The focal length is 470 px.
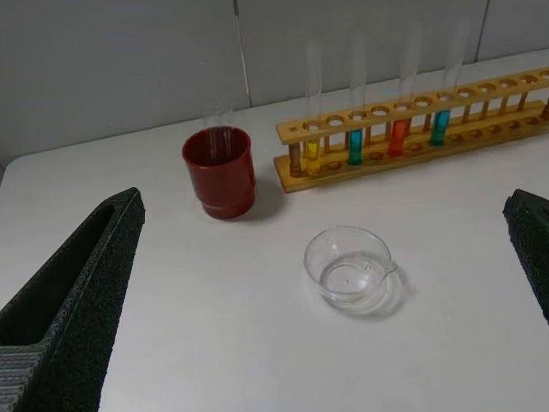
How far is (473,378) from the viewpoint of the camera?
0.41 m

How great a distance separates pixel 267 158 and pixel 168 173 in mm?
138

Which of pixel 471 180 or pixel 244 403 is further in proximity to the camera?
pixel 471 180

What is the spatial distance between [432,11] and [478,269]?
1.428 feet

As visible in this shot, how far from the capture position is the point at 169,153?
0.68 m

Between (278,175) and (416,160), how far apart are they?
0.18 meters

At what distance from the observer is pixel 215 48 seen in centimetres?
69.2

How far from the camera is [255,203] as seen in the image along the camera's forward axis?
59.0 centimetres

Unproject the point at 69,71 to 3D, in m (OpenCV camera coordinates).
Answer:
(-0.290, -0.191, 0.673)

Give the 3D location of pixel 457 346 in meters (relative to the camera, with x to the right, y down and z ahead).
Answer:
(0.173, 0.132, 0.432)

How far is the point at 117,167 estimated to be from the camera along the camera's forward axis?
66.8 cm

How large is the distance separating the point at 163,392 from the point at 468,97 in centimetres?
47.2

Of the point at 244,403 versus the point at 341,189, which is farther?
the point at 341,189

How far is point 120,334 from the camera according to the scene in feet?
1.58

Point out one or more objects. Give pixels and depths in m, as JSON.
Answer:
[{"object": "container", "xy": [352, 270], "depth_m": 0.505}]

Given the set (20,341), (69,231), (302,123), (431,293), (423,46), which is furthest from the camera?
(423,46)

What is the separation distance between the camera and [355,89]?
0.74m

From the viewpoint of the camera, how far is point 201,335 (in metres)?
0.47
